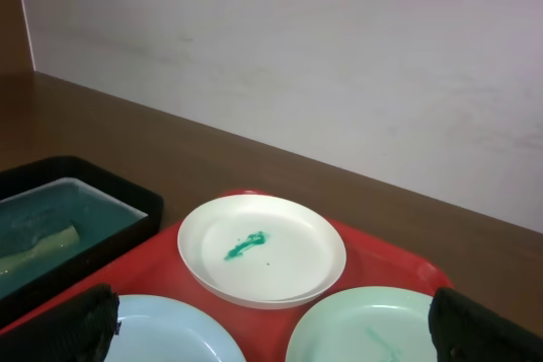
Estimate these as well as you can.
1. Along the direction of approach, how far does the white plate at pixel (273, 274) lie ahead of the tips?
8.2 inches.
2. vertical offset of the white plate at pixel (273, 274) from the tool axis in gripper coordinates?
Down 6.6 inches.
